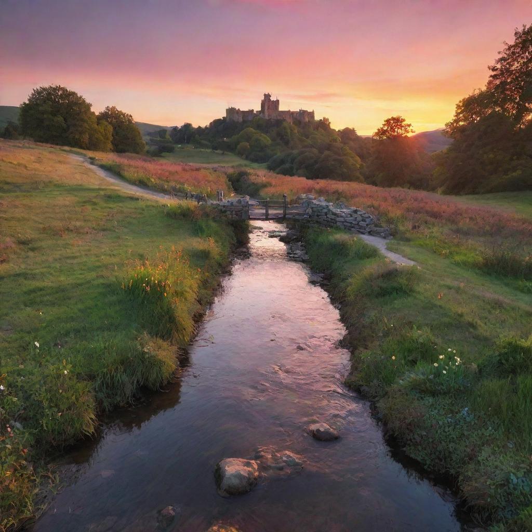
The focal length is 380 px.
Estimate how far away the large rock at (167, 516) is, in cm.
600.0
